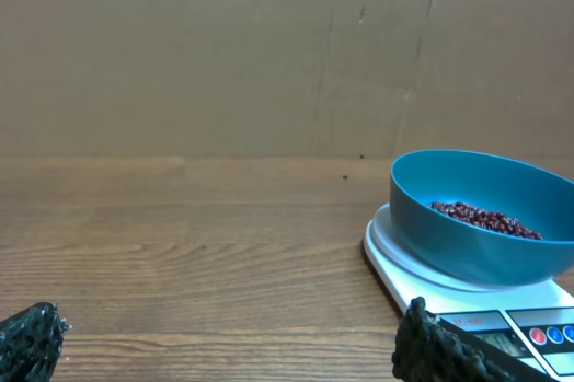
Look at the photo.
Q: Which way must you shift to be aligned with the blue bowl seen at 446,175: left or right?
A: right
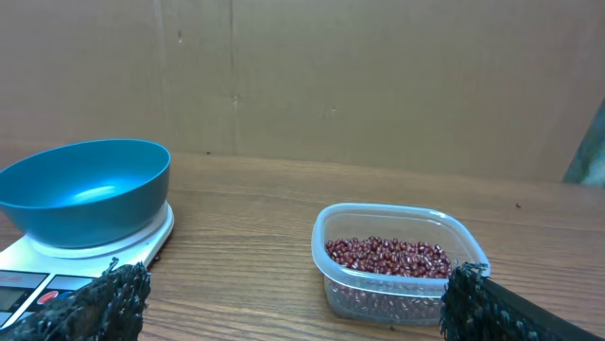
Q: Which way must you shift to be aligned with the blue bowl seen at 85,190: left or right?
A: left
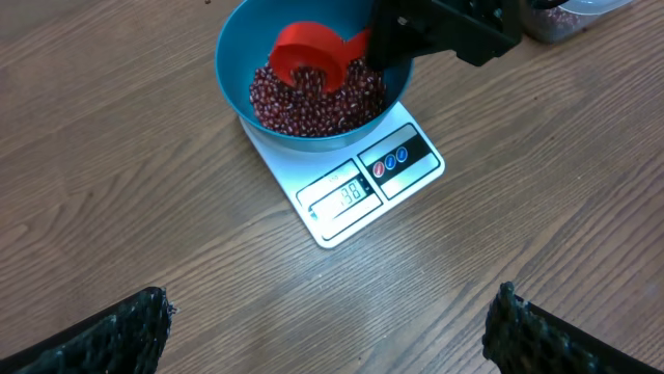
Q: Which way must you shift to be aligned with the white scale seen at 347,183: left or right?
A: right
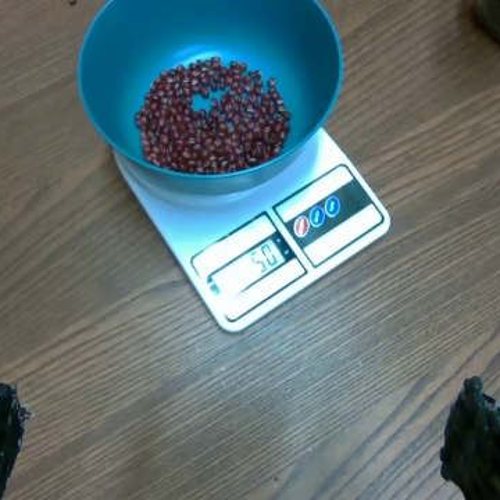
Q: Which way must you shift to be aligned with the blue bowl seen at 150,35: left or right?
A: left
